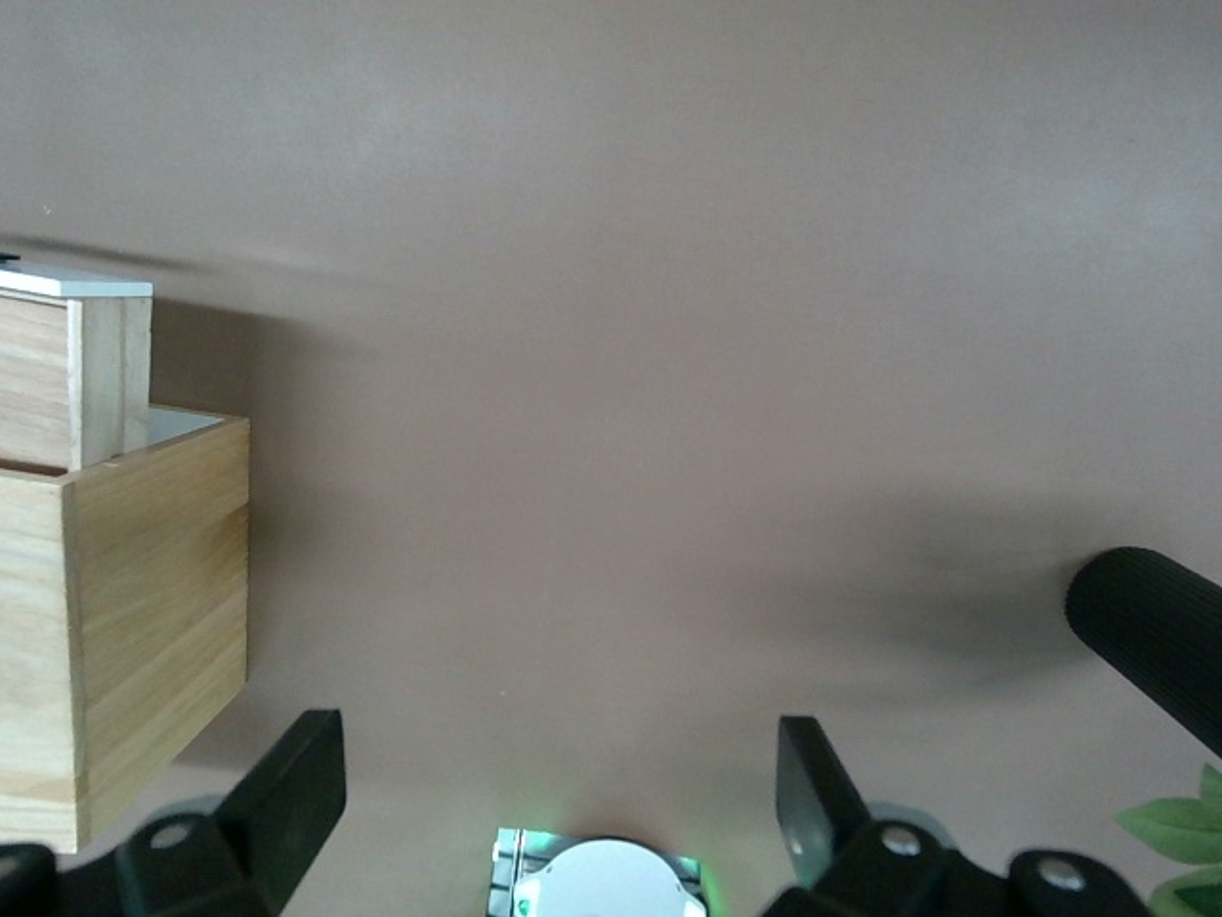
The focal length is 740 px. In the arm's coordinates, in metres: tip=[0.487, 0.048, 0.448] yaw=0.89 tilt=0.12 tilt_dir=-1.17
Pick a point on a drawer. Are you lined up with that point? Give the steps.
Drawer: pixel (79, 373)
Where the gripper would land: (628, 412)
Error right in the image: about -0.319 m
Error up in the image: about 0.053 m
Image right, in the arm's axes = (cos(yaw), sin(yaw)) = (cos(0.89), sin(0.89)) = (0.629, 0.777)
Image up, in the arm's axes = (-sin(yaw), cos(yaw)) = (-0.777, 0.629)
Move = error right * image right + error up * image up = -0.319 * (0.629, 0.777) + 0.053 * (-0.777, 0.629) = (-0.242, -0.215) m
Goal = tip + move = (0.487, 0.048) + (-0.242, -0.215) = (0.245, -0.167) m
Length of the move = sqrt((-0.242)^2 + (-0.215)^2) = 0.324 m
Lined up (within 0.02 m)? 0.324 >= 0.02, so no
